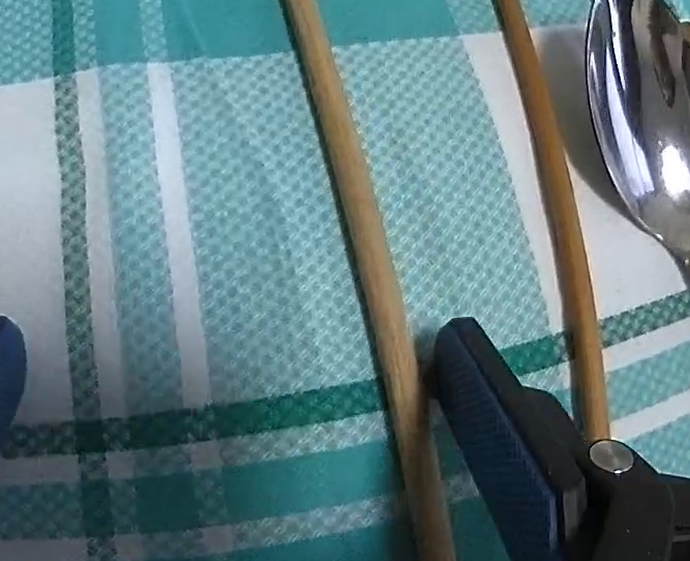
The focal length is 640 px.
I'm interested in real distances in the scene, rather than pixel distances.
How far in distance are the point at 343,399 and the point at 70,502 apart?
0.055 m

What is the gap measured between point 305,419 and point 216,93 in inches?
2.78

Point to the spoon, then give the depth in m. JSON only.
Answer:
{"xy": [651, 115], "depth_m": 0.131}

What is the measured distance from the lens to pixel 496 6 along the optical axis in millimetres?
153

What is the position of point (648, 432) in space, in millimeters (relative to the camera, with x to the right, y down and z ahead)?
(70, 37, 132)

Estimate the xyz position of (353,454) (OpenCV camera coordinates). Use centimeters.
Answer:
(0.2, 3.3, 11.9)

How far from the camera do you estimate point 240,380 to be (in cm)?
11.9

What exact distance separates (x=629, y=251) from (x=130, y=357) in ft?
0.368

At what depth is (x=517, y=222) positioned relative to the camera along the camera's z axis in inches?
5.41

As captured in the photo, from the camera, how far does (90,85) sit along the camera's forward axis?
0.414 ft

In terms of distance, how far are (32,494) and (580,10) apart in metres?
0.176

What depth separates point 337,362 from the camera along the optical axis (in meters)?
0.123

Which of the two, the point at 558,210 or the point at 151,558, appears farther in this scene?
the point at 558,210

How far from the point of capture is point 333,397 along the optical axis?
0.397 feet

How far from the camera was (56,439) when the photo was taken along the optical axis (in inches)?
4.31

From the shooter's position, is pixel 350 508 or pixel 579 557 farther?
pixel 350 508

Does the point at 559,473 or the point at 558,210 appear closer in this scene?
the point at 559,473

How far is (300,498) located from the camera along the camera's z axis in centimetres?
11.6
